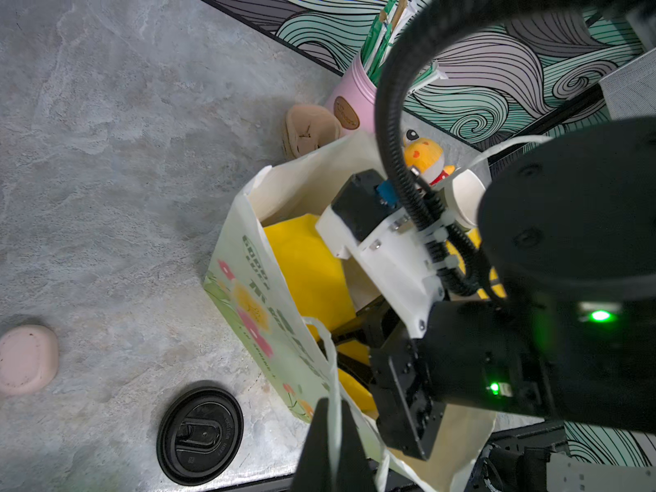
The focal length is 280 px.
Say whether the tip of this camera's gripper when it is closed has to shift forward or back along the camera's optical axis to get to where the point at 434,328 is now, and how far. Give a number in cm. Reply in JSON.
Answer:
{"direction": "forward", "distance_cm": 6.3}

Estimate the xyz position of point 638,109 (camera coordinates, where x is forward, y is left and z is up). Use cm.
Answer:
(58.2, -64.8, 26.6)

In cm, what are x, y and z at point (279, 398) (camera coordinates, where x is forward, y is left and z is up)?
(36.9, 6.5, -19.4)

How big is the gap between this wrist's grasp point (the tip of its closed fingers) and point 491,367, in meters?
0.092

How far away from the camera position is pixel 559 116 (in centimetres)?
77.7

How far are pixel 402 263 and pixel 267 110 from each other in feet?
1.466

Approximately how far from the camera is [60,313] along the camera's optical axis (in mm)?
290

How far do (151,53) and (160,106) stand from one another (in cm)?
8.9

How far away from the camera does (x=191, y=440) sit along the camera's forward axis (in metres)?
0.289

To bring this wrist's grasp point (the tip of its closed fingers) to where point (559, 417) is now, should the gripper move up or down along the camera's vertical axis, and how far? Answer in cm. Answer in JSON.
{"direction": "down", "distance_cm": 1.9}

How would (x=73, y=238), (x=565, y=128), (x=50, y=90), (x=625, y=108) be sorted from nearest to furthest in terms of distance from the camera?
(x=73, y=238) → (x=50, y=90) → (x=625, y=108) → (x=565, y=128)

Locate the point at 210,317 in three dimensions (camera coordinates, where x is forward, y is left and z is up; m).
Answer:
(0.359, 0.154, -0.089)

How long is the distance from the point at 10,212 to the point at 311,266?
341 millimetres

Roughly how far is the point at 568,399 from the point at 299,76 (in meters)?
0.624

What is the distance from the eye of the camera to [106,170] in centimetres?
35.3

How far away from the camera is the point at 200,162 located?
1.369 feet

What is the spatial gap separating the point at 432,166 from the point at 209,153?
17.13 inches

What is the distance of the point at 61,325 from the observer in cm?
28.8

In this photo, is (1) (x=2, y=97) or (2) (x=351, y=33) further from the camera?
(2) (x=351, y=33)

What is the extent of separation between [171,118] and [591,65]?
0.931 m

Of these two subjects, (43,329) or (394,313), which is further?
(43,329)

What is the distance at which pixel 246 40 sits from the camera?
533mm

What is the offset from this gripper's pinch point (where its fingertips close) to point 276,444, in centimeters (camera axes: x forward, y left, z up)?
(25.9, 6.6, -18.8)

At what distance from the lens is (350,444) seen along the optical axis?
7.0 cm

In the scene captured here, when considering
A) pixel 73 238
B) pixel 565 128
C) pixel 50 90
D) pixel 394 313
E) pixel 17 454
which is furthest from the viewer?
pixel 565 128

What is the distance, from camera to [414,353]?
0.154m

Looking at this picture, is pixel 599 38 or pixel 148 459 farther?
pixel 599 38
